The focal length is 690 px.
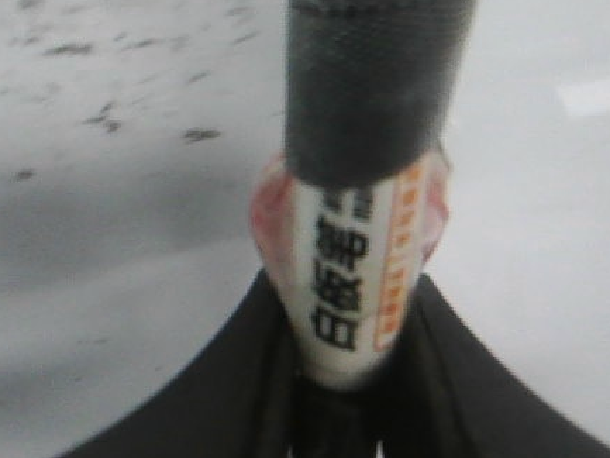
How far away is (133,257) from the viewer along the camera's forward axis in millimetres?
179

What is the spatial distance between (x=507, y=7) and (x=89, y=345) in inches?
5.76

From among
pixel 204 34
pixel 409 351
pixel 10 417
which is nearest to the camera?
pixel 409 351

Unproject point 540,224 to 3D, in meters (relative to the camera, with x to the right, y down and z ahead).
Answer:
(0.061, -0.001, 0.176)

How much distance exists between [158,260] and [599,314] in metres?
0.13

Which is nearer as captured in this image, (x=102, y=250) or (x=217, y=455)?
(x=217, y=455)

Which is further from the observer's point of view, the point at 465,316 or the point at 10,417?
the point at 10,417

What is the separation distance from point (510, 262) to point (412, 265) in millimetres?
102

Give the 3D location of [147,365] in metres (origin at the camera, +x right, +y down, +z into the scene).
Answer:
(-0.046, 0.040, 0.214)

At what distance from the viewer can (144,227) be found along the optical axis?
172mm

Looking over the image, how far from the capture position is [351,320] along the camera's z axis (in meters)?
0.09

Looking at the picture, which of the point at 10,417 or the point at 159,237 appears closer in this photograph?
the point at 159,237

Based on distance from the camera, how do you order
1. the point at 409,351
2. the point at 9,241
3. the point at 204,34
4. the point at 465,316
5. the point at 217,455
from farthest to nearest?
the point at 465,316 → the point at 9,241 → the point at 204,34 → the point at 409,351 → the point at 217,455

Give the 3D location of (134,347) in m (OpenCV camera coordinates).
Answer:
(-0.049, 0.034, 0.207)

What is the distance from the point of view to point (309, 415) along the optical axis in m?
0.10

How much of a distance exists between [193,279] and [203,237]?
1.6 centimetres

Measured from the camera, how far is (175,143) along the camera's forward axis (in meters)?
0.15

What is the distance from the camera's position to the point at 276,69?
0.14 meters

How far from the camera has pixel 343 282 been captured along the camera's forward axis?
8.9cm

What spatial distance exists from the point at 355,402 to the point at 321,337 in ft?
0.04

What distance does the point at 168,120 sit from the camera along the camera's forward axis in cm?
14.9

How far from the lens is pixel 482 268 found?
18.8cm

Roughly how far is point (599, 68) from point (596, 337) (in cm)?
10.1
